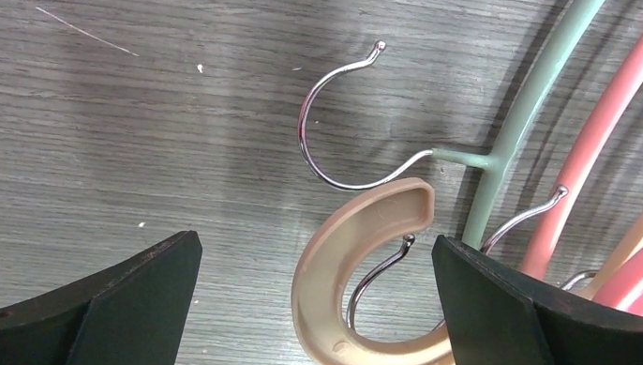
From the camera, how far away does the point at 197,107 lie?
16.0 centimetres

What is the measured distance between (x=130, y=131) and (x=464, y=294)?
136 mm

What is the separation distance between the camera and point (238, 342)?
20.0 cm

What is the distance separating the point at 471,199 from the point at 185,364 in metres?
0.163

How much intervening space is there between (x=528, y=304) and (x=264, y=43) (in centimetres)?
12.2

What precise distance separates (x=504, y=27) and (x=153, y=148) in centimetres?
14.5

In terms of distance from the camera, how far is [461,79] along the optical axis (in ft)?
0.529

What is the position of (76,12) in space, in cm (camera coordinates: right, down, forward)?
(-8.8, -6.1, 14.6)

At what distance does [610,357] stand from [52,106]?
18.5 cm

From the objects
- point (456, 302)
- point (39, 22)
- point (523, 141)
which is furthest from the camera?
point (523, 141)

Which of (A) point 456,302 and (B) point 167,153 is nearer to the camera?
(A) point 456,302

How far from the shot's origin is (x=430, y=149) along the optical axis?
15.5cm

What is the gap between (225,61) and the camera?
154 mm

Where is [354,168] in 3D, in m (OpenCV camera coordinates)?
(0.014, -0.006, 0.172)

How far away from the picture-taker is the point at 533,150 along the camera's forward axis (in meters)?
0.173

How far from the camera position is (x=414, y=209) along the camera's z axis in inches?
5.58

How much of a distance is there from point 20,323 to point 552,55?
0.572 ft

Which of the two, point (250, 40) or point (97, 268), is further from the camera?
point (97, 268)

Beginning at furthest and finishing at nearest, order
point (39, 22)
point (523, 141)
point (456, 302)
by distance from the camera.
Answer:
point (523, 141)
point (39, 22)
point (456, 302)

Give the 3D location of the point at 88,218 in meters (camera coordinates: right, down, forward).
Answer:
(-0.101, 0.015, 0.173)

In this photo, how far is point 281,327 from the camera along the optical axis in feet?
0.651

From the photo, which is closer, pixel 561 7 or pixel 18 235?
pixel 561 7

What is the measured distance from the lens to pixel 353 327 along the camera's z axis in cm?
19.8
